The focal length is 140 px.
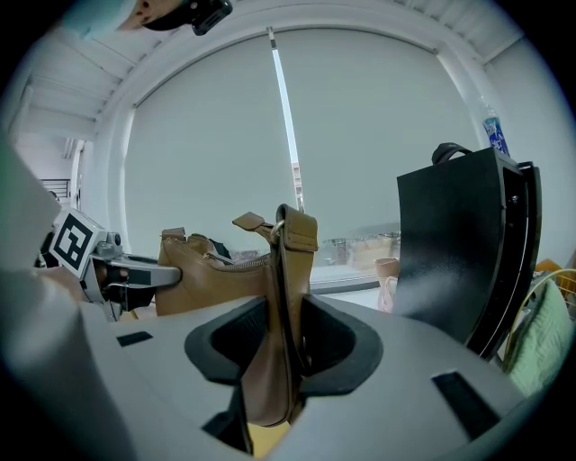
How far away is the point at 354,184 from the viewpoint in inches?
26.16

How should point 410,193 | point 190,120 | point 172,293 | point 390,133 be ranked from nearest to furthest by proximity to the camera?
1. point 172,293
2. point 410,193
3. point 390,133
4. point 190,120

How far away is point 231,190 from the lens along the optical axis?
0.763 meters

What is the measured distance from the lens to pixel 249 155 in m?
0.723

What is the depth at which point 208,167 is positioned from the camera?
2.498 ft

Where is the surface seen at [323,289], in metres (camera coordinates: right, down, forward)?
(0.241, 0.430, 0.839)

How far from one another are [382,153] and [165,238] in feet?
3.108

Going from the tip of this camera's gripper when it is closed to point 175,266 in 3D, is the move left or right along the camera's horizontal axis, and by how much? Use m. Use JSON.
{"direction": "left", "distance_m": 0.148}

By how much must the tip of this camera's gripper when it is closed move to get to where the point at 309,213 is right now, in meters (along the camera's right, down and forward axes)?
(0.123, -0.114, 0.607)

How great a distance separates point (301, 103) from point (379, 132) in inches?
19.11

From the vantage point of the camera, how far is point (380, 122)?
0.593 meters

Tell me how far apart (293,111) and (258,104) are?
235mm

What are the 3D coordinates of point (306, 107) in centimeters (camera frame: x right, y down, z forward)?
(11.1, -68.7, 63.9)

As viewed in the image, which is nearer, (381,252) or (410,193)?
(410,193)

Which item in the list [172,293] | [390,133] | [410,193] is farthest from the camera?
[390,133]

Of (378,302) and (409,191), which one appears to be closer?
(409,191)

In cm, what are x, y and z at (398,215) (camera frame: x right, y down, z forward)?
(63.5, -5.5, 64.9)

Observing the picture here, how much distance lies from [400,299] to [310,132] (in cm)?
91.5

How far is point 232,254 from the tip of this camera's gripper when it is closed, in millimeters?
803

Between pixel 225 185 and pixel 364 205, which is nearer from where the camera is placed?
pixel 364 205

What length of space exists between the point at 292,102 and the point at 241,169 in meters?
0.515

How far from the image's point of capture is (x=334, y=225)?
704 mm

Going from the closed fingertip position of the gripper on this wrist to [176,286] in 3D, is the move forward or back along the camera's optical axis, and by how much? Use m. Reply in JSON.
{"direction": "forward", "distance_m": 0.042}

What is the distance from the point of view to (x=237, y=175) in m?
0.747

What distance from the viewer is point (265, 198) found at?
2.450 ft

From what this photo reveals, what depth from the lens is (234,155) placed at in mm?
733

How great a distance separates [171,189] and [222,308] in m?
1.153
